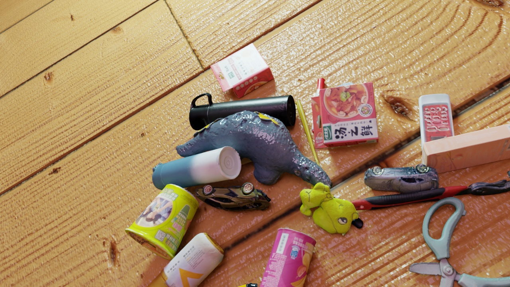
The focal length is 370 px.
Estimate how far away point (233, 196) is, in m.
0.701
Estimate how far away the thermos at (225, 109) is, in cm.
82.7
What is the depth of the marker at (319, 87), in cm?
80.3
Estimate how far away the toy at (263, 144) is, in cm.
74.7
